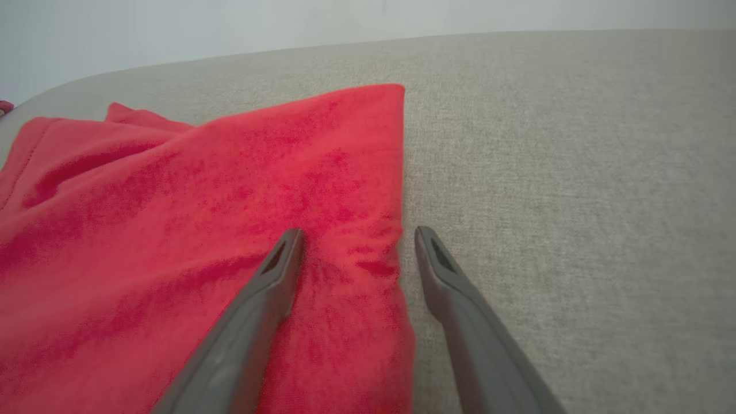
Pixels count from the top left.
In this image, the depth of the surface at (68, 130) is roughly 0.15m.
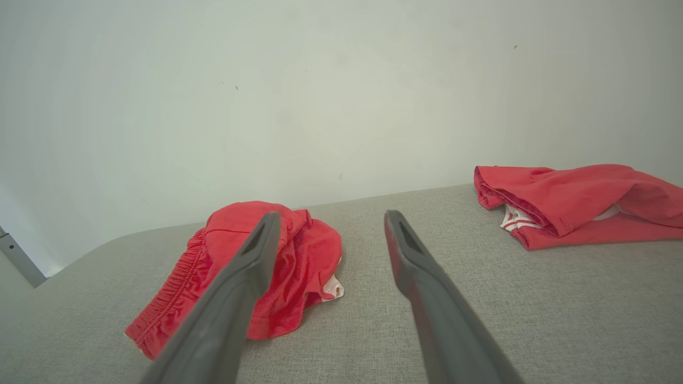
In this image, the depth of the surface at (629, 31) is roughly 0.43m.
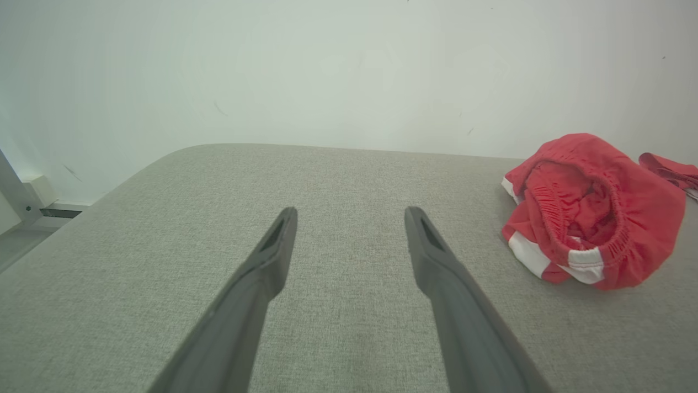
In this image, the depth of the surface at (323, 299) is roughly 0.21m.
